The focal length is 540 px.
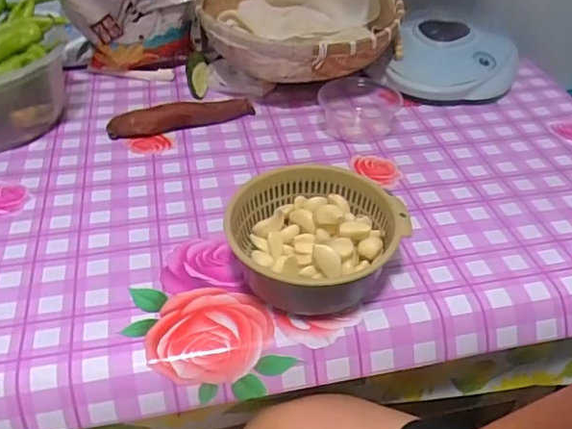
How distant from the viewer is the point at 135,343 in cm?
46.4

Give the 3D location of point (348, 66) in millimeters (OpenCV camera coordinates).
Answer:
(86, -203, 739)

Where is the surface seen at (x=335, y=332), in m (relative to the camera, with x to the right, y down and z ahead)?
(0.044, 0.104, 0.479)

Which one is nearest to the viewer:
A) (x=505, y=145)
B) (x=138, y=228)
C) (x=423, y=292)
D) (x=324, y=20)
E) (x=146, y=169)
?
(x=423, y=292)

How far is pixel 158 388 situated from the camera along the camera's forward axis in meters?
0.454

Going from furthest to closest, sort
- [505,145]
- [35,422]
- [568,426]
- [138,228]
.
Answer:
[505,145] > [138,228] > [35,422] > [568,426]

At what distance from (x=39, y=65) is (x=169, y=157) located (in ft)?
0.580

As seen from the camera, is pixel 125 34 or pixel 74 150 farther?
pixel 125 34

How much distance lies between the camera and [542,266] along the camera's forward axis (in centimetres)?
53.6

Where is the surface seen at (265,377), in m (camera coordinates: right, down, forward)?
(-0.017, 0.141, 0.469)

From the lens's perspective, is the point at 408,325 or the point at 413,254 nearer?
the point at 408,325

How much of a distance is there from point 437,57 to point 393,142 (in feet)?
0.656

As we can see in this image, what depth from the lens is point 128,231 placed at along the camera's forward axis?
0.569m

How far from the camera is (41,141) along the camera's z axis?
0.691 meters

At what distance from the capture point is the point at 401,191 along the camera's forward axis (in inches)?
24.97

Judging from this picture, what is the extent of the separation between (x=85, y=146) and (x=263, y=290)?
0.344 metres

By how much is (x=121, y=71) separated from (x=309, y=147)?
340 mm

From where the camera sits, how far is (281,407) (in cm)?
47.3

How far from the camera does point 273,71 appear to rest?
2.353 feet

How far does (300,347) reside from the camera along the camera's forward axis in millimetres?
472

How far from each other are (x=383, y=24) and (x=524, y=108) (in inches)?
10.06

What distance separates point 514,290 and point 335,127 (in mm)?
322
